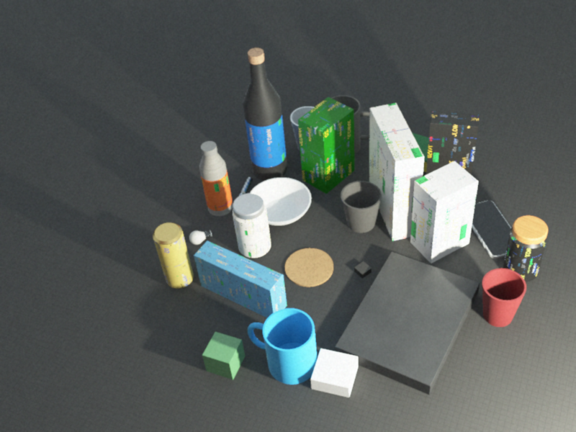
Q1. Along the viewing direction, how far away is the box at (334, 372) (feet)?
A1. 4.1 feet

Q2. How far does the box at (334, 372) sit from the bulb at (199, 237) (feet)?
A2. 1.4 feet

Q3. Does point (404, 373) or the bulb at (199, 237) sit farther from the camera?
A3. the bulb at (199, 237)

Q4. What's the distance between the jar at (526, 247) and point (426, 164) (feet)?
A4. 1.1 feet

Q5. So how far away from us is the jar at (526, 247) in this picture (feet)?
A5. 4.3 feet

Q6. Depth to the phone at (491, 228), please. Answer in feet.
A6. 4.8 feet

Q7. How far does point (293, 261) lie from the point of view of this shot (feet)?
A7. 4.8 feet

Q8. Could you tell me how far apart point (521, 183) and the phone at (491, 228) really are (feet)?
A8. 0.5 feet

